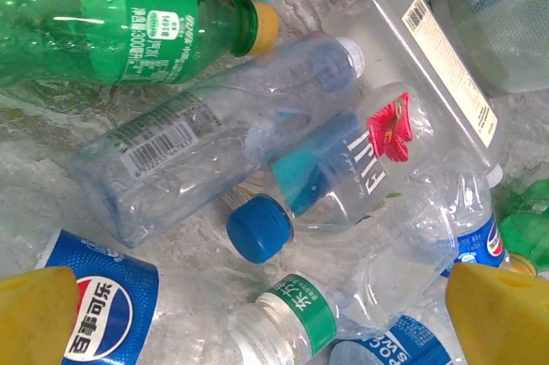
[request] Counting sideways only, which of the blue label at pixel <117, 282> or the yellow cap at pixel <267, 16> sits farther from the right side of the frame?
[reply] The blue label.
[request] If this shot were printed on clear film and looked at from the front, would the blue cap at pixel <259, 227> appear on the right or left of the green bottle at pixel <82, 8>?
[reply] Right.
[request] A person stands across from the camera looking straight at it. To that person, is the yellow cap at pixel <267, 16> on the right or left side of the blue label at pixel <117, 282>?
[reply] Left.
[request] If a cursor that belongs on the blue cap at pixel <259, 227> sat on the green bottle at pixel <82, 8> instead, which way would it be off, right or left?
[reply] Left.
